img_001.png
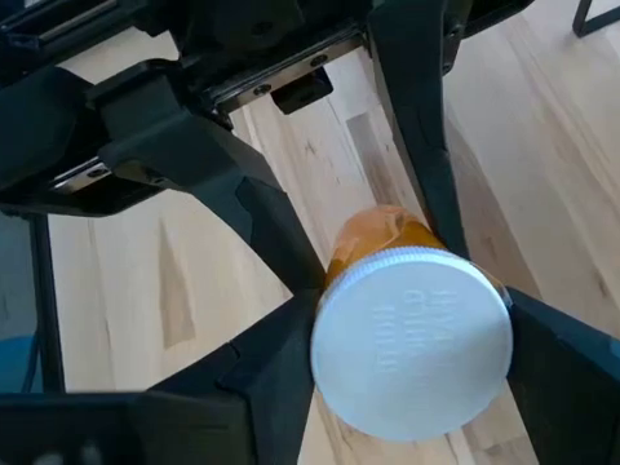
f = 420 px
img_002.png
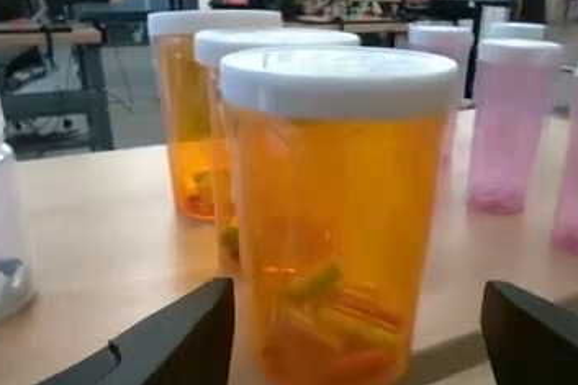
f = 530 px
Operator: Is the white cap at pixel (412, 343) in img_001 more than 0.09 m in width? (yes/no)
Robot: no
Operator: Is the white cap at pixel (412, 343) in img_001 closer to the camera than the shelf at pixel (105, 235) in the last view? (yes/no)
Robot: yes
